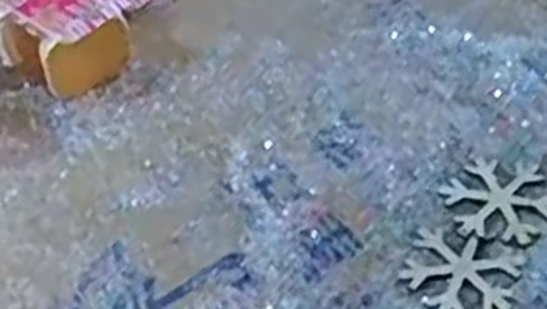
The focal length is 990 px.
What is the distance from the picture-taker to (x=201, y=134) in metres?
0.530

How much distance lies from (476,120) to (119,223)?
190mm

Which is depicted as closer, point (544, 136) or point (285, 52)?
point (544, 136)

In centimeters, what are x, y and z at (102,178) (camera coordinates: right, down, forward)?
(-8.8, 1.2, 51.7)

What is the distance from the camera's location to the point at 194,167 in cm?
51.4

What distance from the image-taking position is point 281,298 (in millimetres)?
456

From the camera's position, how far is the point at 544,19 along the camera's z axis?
1.841 ft

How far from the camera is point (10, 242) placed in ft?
1.627

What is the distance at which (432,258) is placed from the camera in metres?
0.458

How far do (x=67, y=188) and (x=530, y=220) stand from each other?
231mm

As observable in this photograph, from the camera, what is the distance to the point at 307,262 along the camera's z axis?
0.470 metres

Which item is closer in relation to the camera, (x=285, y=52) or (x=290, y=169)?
(x=290, y=169)

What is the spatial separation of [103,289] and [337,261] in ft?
0.360

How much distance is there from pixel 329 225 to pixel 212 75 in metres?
0.124

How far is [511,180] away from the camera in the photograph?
48.2 cm

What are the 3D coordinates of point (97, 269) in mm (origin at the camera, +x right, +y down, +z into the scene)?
(-83, 54, 480)

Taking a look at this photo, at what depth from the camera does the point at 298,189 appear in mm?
501

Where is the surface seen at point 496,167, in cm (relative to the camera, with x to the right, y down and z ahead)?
(11.1, 0.7, 48.9)

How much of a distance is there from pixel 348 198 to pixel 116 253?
0.115m

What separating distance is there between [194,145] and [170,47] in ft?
0.264
